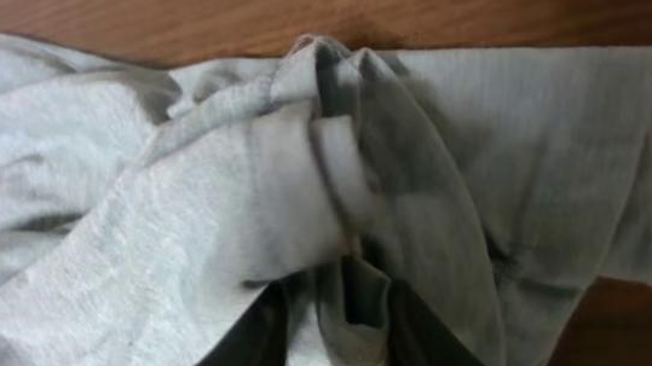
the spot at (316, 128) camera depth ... 91 millimetres.
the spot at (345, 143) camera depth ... 89 millimetres.
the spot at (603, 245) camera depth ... 97 millimetres.
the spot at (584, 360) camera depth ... 102 millimetres.
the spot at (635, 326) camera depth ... 99 millimetres.
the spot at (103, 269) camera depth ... 135 millimetres.
